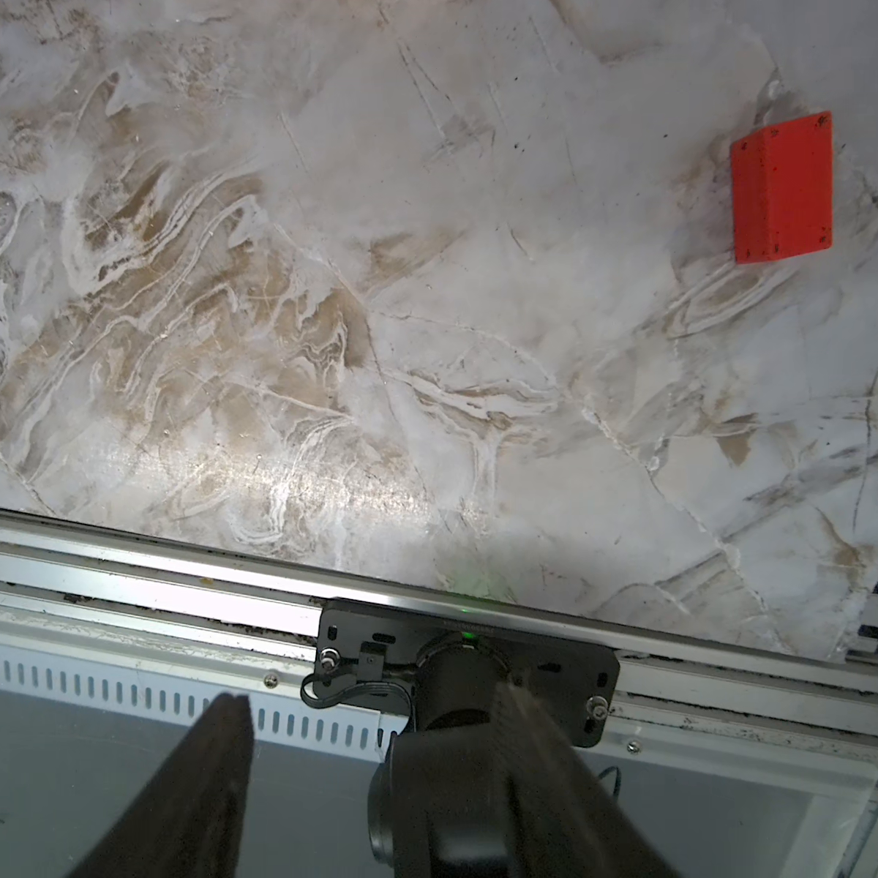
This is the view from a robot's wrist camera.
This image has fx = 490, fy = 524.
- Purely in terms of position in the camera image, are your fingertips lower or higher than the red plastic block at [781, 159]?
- In the camera image, the fingertips appear lower than the red plastic block at [781, 159].
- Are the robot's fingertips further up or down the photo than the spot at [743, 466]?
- The robot's fingertips are further down in the photo.
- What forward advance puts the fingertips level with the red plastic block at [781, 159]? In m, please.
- Around 0.202 m to go.
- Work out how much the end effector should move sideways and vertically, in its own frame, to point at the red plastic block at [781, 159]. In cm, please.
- It's 19.1 cm to the right and 9.3 cm up.
